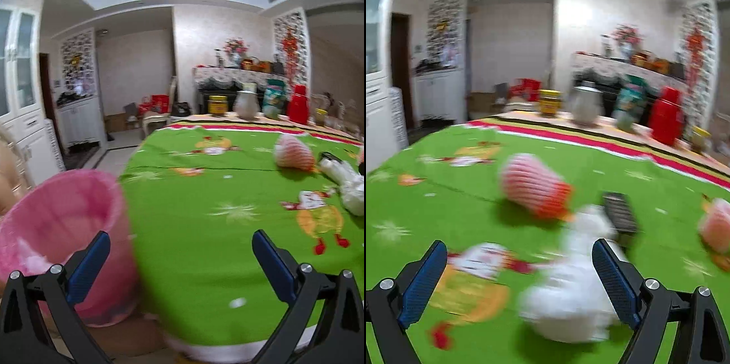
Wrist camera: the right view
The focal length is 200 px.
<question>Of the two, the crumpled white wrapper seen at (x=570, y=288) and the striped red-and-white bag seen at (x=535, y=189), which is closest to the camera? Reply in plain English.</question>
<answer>Checking the crumpled white wrapper seen at (x=570, y=288) against the striped red-and-white bag seen at (x=535, y=189), the one with less depth is the crumpled white wrapper.</answer>
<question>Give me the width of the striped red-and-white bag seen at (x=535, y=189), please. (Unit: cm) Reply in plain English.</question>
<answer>Edge to edge, the striped red-and-white bag seen at (x=535, y=189) spans 6.6 cm.</answer>
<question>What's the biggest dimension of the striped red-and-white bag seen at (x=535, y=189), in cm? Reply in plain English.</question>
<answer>The real-world length of the striped red-and-white bag seen at (x=535, y=189) comes to approximately 10.6 cm.</answer>
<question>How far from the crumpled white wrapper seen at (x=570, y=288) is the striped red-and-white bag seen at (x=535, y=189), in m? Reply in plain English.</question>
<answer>Measured point to point, the striped red-and-white bag seen at (x=535, y=189) and the crumpled white wrapper seen at (x=570, y=288) are 0.154 m apart.</answer>
